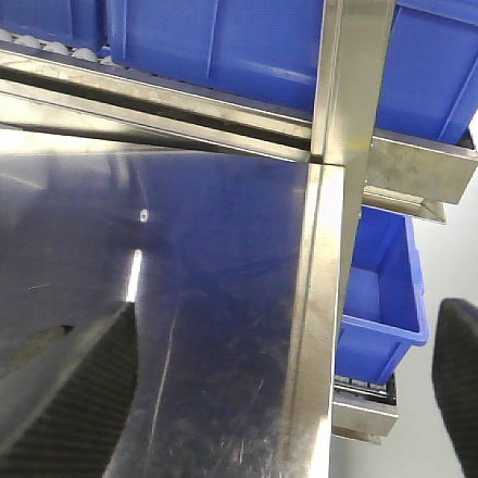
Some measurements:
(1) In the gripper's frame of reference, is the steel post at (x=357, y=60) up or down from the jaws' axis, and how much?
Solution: 0.015 meters up.
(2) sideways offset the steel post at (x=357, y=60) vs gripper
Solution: 0.073 meters to the right.
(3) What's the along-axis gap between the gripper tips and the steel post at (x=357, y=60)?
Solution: Around 0.432 meters.
